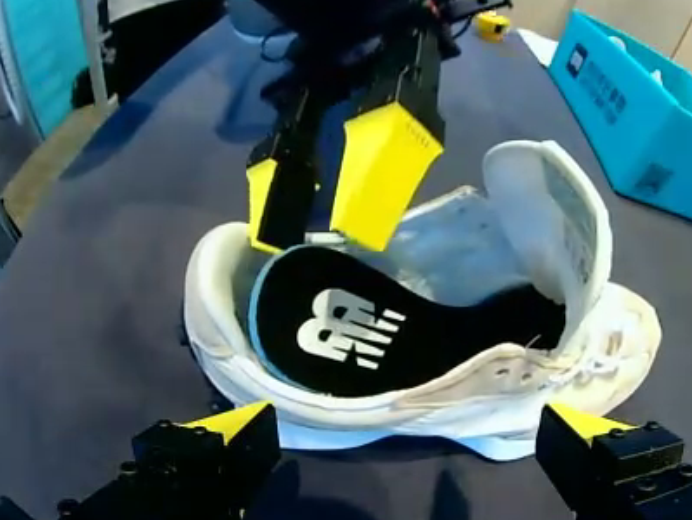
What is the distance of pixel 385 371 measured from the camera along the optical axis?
15.1cm

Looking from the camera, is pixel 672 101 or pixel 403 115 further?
pixel 672 101

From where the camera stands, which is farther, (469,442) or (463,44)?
(463,44)

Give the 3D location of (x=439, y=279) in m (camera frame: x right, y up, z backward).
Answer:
(0.046, -0.010, -0.176)

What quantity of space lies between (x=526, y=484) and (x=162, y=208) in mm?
345

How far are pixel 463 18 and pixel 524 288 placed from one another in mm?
122

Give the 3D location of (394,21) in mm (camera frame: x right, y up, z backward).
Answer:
(15, 95, -122)

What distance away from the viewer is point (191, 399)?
0.201 meters

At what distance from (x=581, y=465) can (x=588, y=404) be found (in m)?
0.124

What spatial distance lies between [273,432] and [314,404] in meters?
0.023

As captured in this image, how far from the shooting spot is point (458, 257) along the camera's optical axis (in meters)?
0.168

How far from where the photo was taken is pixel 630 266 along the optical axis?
0.910 feet

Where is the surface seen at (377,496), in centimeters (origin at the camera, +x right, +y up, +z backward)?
(1.2, -13.1, -17.3)

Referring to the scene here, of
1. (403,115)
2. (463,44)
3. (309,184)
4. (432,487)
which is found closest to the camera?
(403,115)

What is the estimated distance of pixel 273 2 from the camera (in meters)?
0.137

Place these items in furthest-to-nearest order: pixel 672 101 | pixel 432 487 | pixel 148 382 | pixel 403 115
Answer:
pixel 672 101, pixel 148 382, pixel 432 487, pixel 403 115

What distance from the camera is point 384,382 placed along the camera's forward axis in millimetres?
148

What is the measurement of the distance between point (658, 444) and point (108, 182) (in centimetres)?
42.1

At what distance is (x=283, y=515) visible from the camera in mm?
165

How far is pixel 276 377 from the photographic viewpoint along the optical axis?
0.129 m

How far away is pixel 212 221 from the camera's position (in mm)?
283

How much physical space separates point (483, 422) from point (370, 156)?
0.399ft

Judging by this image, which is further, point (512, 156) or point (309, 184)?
point (309, 184)
